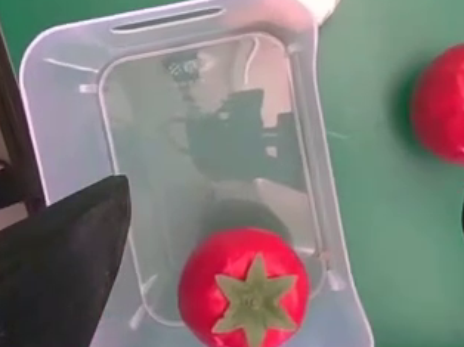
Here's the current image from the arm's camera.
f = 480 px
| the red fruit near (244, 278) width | 6.5 centimeters |
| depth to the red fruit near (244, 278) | 24.2 centimeters |
